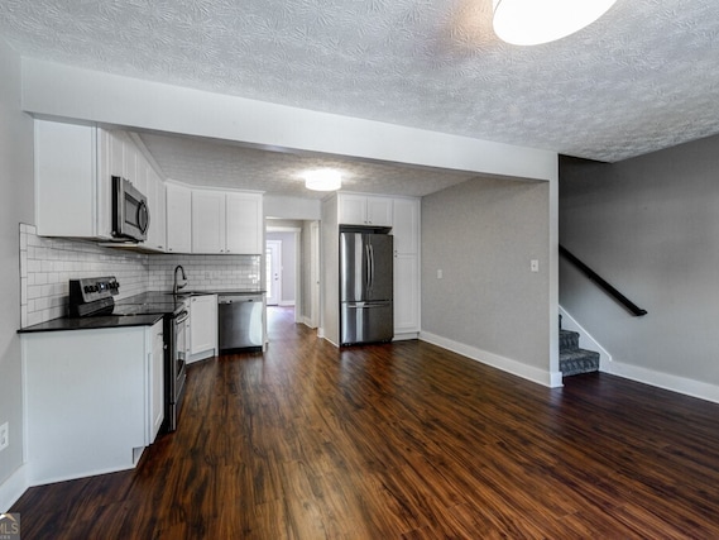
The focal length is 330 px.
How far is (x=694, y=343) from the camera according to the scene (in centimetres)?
316

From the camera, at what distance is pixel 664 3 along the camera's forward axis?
143cm

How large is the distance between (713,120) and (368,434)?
351 cm

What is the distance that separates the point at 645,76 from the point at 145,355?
3336mm

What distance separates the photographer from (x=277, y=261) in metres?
9.21

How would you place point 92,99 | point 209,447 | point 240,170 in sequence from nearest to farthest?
1. point 92,99
2. point 209,447
3. point 240,170

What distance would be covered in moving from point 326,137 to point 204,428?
228 cm

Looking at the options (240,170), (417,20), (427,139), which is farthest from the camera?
(240,170)

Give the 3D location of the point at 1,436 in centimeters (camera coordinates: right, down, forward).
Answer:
(-171, 80, 148)

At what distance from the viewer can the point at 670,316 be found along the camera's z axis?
3325 millimetres

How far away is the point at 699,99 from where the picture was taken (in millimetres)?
2281

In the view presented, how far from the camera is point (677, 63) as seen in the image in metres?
1.86

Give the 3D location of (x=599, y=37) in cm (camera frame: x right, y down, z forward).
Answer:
(113, -110, 162)

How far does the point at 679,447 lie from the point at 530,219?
7.02ft

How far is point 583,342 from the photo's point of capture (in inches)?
160

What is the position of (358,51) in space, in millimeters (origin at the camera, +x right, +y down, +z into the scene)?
(-13, -1105, 1663)

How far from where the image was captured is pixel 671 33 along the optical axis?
1.61 metres

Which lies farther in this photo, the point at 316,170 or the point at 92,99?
the point at 316,170

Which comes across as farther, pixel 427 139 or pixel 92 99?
pixel 427 139

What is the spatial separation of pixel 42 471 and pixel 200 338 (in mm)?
2214

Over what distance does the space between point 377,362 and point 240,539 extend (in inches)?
108

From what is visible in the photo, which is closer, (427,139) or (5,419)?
(5,419)

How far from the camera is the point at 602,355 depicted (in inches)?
153
